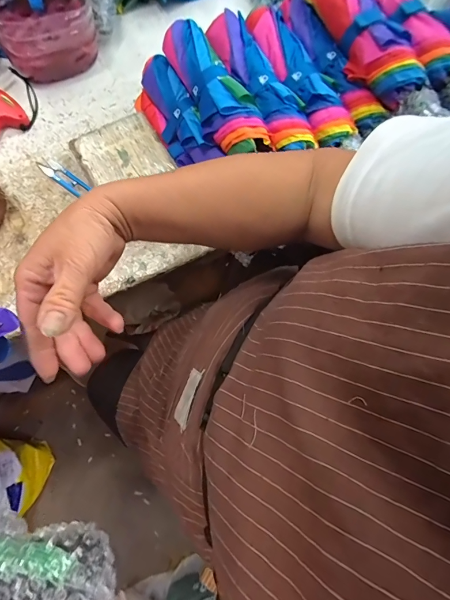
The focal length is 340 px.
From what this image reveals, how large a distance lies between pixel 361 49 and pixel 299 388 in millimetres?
451

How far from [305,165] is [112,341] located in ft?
2.812

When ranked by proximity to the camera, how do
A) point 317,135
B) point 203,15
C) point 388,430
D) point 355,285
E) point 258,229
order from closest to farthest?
point 388,430
point 355,285
point 258,229
point 317,135
point 203,15

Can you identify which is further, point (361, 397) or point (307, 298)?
point (307, 298)

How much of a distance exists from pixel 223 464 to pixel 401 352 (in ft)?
0.453

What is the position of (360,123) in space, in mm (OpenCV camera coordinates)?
(178, -234, 447)

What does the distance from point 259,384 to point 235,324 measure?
0.110 metres

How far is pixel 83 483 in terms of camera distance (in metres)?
1.135

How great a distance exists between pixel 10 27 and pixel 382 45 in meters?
0.530

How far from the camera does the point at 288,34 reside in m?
0.461

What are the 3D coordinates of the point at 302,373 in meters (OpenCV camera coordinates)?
(0.045, 0.042, 0.211)

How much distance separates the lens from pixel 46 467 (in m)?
1.103

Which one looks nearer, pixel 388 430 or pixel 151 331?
pixel 388 430

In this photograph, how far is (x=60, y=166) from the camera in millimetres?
521

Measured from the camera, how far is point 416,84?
0.401 meters

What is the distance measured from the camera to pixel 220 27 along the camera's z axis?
0.445 m

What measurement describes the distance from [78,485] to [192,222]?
1.154 meters

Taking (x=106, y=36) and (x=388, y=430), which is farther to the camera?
(x=106, y=36)

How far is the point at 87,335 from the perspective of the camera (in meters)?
0.286

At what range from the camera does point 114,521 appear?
1126 millimetres

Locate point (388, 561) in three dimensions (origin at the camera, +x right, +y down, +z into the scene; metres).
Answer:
(0.067, 0.107, 0.156)

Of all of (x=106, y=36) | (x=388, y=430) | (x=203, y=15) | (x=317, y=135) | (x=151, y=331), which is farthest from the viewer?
(x=151, y=331)

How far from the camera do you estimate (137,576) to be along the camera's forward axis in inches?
42.27
